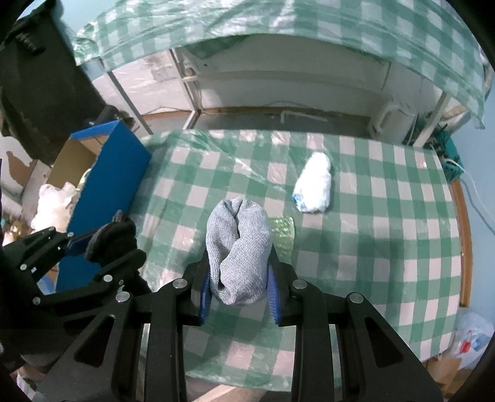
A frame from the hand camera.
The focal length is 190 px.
1. How much distance lies between the plastic bag at pixel 312,189 and the blue-sided cardboard box at pixel 119,158, point to point? Report lengths in centimeters.
29.9
2. I'm wondering whether the pale grey sock is less wide than 5.5 cm.
Yes.
3. Give me the depth of the pale grey sock. Report lengths in centimeters.
10.6
